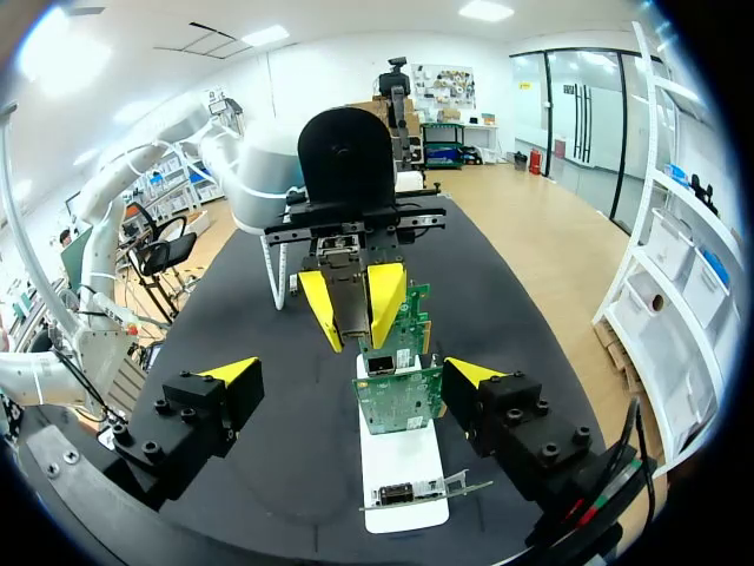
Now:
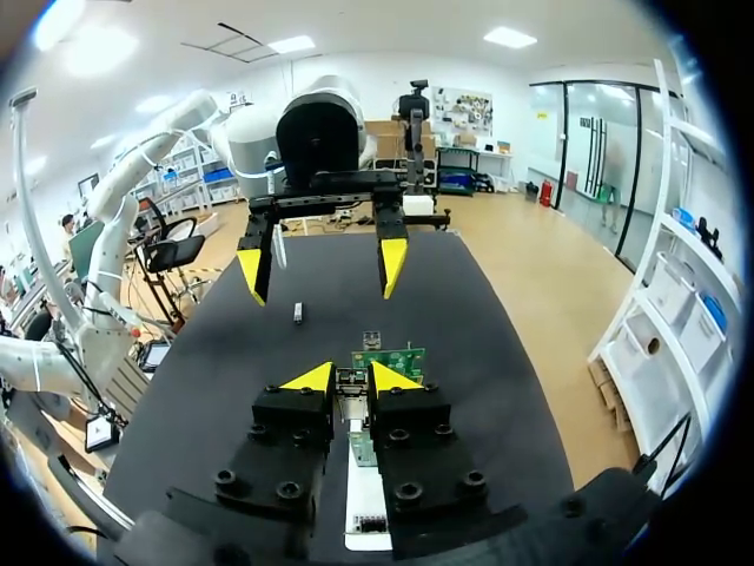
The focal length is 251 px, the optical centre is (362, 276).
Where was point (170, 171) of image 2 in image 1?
[155, 175]
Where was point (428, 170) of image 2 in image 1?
[414, 146]
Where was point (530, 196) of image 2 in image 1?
[519, 165]
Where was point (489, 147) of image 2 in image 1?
[474, 120]
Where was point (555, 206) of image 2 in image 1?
[545, 174]
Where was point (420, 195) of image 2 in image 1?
[408, 171]
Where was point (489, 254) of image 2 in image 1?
[483, 223]
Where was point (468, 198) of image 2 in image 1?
[457, 171]
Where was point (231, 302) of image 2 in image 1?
[223, 288]
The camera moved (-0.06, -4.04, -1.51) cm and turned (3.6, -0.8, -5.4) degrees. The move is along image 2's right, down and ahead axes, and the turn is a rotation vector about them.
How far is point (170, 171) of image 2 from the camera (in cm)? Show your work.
Same point in image 1: (155, 175)
Lens distortion: too large to triangulate
Depth by eye ≈ 226.0 cm
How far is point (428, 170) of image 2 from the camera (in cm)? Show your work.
Same point in image 1: (414, 146)
Lens distortion: too large to triangulate
Depth by eye ≈ 323.8 cm
